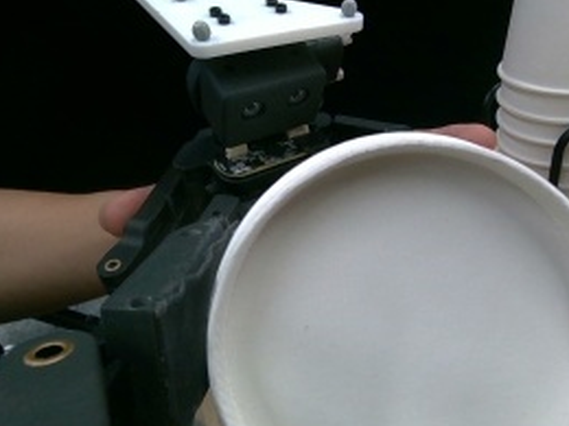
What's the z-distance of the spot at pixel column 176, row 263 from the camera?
about 8.2cm
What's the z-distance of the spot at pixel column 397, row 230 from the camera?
about 7.8cm
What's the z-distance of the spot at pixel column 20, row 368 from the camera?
about 6.7cm
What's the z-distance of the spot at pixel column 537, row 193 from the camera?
about 7.4cm
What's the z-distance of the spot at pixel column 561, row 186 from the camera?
about 27.9cm
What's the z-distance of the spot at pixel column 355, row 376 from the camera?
about 8.0cm
